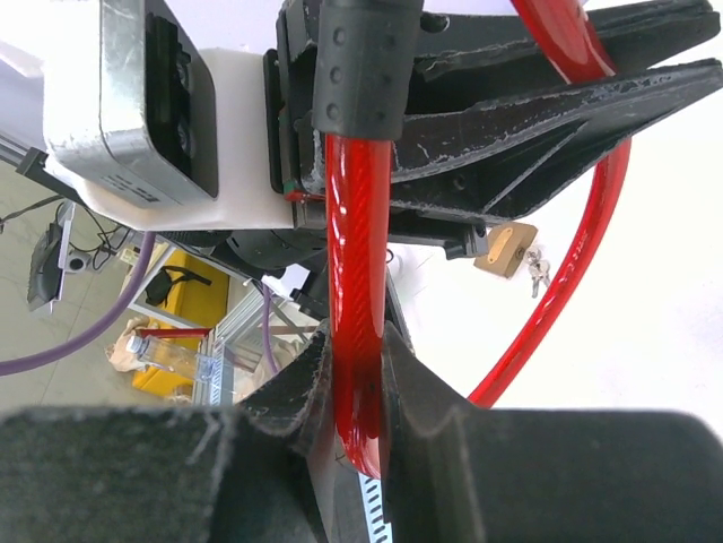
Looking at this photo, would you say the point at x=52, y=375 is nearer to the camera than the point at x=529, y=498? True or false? false
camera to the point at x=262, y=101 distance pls It's 13.9 centimeters away.
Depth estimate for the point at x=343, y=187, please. 9.3 centimeters from the camera.
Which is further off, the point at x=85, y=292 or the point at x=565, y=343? The point at x=85, y=292 is deeper.
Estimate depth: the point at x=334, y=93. Looks like 8.7 centimeters.
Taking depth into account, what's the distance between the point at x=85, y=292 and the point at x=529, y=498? It comes to 321.4 centimeters.
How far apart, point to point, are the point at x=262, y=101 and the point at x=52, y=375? They're about 276.8 centimeters apart.
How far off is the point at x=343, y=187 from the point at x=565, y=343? roughly 38.9 centimeters
